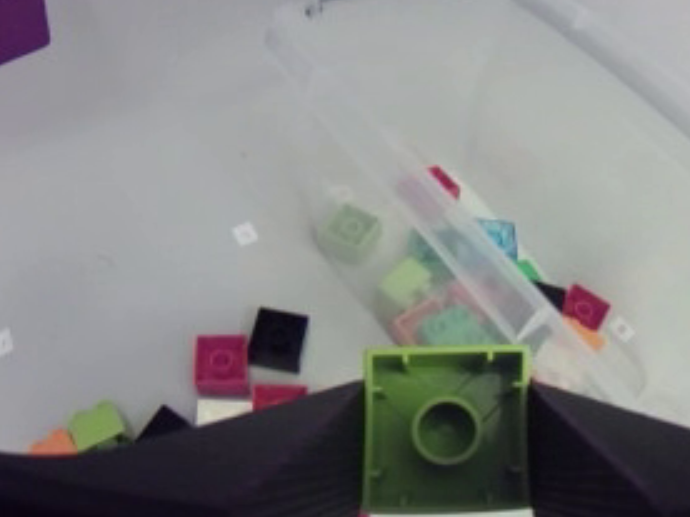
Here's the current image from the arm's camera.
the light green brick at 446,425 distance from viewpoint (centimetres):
9.8
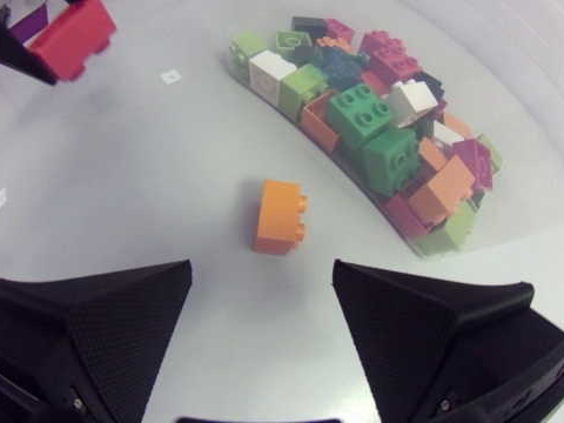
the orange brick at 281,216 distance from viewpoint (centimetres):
13.2
